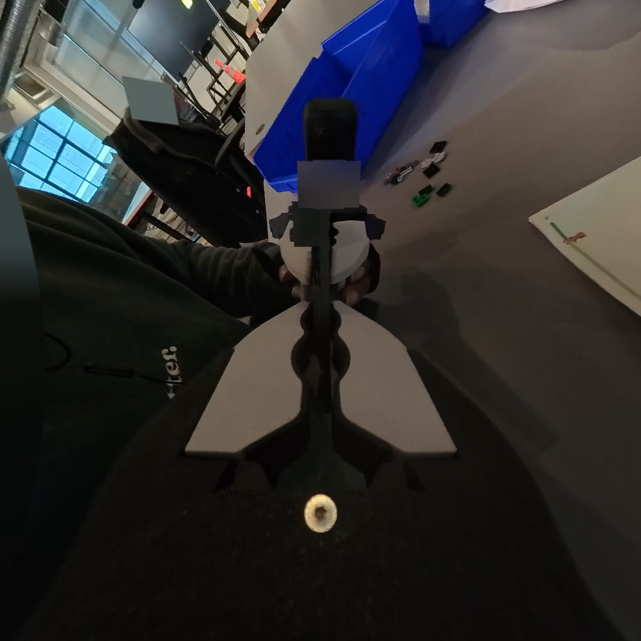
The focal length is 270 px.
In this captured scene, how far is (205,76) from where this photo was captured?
438.3cm

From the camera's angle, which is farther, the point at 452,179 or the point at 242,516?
the point at 452,179

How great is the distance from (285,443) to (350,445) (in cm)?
1.7

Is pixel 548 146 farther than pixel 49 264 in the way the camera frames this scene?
Yes

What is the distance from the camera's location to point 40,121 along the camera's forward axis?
4.720 m

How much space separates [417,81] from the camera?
46.7 centimetres

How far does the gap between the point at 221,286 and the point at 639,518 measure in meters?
0.401

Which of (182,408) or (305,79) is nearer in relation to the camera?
(182,408)

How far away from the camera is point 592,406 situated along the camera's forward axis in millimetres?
180

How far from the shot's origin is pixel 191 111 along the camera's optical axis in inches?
145.84

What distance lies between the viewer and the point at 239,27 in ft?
9.718

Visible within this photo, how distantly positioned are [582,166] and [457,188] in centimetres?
10.8

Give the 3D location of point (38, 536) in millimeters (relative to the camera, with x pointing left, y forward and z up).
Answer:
(147, 141, -112)

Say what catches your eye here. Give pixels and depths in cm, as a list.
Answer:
- grey table [488,313]: 24.4 cm

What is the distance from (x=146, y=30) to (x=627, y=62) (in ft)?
19.675

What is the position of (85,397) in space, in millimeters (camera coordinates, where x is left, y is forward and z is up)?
(162, 187, -53)

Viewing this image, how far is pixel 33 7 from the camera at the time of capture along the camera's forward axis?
359.4cm

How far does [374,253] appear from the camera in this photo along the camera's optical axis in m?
0.290
